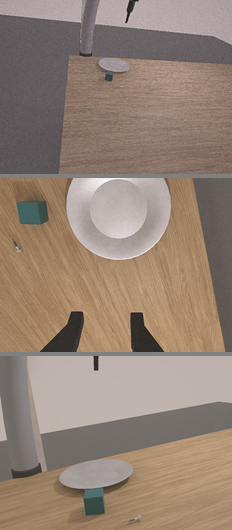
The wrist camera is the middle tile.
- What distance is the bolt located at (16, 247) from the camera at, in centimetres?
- Approximately 41.5 centimetres
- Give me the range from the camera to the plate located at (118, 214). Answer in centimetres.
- Approximately 37.6 centimetres
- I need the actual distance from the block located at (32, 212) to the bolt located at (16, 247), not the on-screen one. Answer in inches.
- Approximately 4.4 inches
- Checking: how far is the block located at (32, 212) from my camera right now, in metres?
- Approximately 0.348 metres
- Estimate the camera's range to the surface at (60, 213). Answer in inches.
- Approximately 15.2 inches
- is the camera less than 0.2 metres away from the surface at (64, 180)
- No
